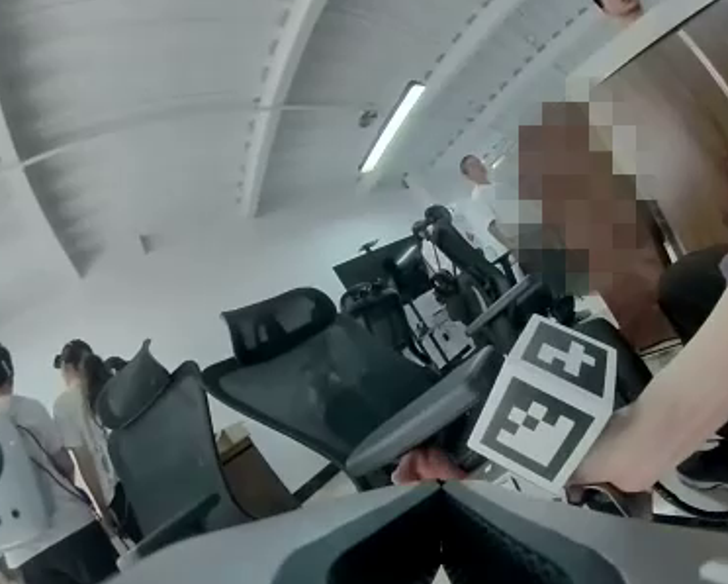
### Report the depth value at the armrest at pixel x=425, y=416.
Around 239 mm.

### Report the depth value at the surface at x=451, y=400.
Around 224 mm.

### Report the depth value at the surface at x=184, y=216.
Around 3083 mm.

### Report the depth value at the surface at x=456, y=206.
Around 4942 mm.

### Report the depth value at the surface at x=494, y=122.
Around 3942 mm.

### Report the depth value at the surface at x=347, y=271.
Around 3160 mm.

